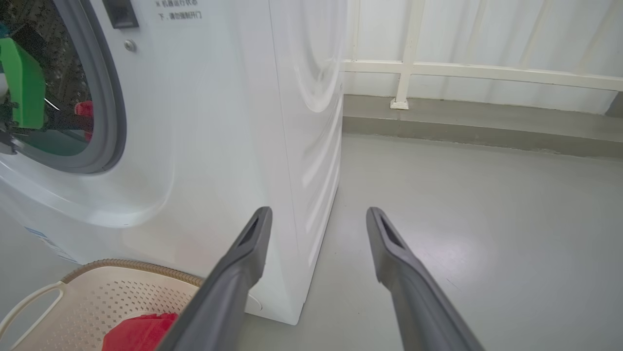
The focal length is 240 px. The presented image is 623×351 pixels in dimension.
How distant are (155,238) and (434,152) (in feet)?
2.814

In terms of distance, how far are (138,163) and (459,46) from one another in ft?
3.371

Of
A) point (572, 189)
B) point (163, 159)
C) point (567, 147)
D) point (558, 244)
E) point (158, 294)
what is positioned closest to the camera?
point (163, 159)

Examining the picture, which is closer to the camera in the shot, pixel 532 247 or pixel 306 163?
pixel 306 163

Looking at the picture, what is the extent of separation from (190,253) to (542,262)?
0.688 m

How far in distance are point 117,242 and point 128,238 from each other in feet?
0.142

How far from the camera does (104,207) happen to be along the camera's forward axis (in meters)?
0.338

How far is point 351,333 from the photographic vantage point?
0.409 meters

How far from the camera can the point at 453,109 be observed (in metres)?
0.945

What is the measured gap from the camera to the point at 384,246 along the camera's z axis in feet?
0.263

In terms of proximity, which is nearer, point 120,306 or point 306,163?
point 306,163

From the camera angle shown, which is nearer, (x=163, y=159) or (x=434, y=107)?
(x=163, y=159)

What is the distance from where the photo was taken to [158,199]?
0.278 m

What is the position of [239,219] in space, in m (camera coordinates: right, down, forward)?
(-0.067, 0.043, 0.230)

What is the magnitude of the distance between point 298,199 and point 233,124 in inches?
5.86

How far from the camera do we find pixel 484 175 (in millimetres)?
740

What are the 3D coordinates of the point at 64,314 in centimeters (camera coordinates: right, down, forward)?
(-37.7, 21.5, 34.8)

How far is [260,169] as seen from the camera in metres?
0.185

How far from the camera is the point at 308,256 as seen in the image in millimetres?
409

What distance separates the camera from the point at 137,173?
265 mm

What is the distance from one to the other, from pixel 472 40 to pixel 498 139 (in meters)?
0.365

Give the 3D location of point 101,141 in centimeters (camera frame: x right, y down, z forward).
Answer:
(-21.0, -3.3, 23.8)

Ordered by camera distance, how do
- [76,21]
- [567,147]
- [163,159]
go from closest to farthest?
[76,21], [163,159], [567,147]
